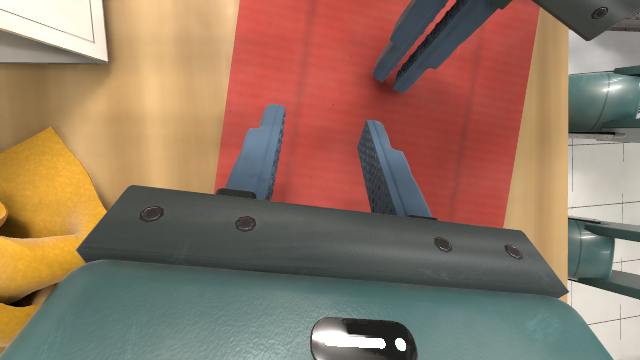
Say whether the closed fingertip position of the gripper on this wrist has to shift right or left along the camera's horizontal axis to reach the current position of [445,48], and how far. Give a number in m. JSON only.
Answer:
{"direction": "right", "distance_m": 0.072}

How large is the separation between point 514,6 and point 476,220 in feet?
0.608

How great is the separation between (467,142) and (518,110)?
0.056 metres

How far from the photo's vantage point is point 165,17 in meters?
0.178

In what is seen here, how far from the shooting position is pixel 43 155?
0.170 metres

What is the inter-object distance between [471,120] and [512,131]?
0.134ft

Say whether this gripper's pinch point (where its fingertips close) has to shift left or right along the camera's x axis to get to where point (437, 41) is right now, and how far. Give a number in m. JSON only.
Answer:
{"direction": "right", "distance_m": 0.067}

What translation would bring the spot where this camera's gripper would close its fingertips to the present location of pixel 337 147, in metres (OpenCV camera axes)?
(0.012, 0.005, 0.050)

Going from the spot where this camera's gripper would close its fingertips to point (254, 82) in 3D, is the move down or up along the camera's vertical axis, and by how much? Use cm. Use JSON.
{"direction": "up", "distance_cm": 4.1}

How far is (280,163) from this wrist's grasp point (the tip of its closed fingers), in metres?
0.057

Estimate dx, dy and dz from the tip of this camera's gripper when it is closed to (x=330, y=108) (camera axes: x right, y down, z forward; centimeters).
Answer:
(0.6, -2.5, 4.7)

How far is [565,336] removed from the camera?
5.2cm

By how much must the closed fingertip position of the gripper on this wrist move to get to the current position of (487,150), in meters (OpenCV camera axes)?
(0.143, 0.005, 0.070)

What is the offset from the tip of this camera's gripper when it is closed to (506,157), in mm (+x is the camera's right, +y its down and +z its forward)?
(161, 11, 73)

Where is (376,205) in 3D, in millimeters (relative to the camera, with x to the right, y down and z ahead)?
(25, 11, 111)

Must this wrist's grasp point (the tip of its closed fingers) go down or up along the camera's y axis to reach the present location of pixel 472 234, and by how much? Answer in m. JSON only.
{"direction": "down", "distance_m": 0.046}

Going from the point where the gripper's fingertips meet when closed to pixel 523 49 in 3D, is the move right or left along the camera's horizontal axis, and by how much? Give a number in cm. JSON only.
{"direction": "right", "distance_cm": 17.4}

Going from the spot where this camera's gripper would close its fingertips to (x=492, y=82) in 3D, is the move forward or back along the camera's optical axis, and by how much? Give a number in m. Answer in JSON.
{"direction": "forward", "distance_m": 0.067}

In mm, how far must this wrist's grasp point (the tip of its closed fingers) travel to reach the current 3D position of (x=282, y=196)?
70

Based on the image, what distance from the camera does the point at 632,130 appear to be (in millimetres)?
409
